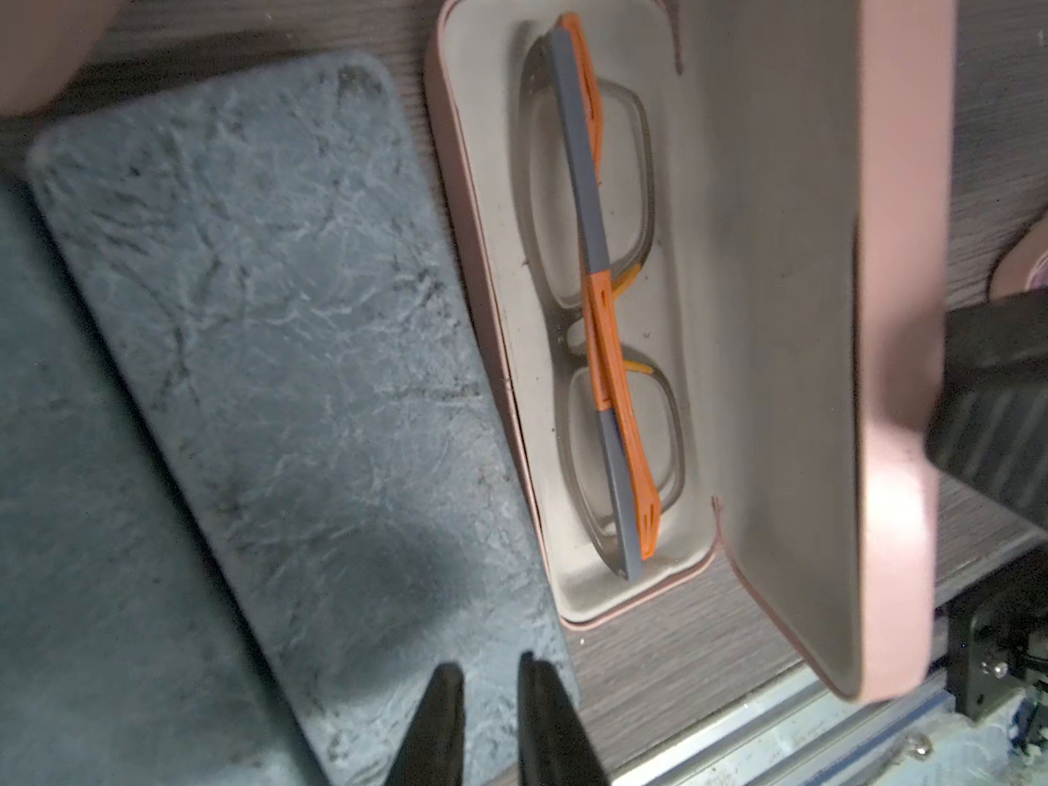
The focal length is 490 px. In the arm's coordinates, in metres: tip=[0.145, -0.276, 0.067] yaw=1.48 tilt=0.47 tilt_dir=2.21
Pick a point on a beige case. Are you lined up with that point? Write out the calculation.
Beige case: at (817, 103)
Where the gripper would land: (456, 641)
Error right in the picture: about 0.054 m
Error up in the picture: about 0.101 m
Picture right, in the arm's axes = (cos(yaw), sin(yaw)) = (cos(1.48), sin(1.48)) = (0.091, 0.996)
Picture up, in the arm's axes = (-sin(yaw), cos(yaw)) = (-0.996, 0.091)
Move = error right * picture right + error up * picture up = 0.054 * (0.091, 0.996) + 0.101 * (-0.996, 0.091) = (-0.096, 0.063) m
Goal = tip + move = (0.145, -0.276) + (-0.096, 0.063) = (0.049, -0.213) m
Length of the move = sqrt((-0.096)^2 + 0.063^2) = 0.115 m
Lined up (within 0.02 m)? 0.115 >= 0.02, so no
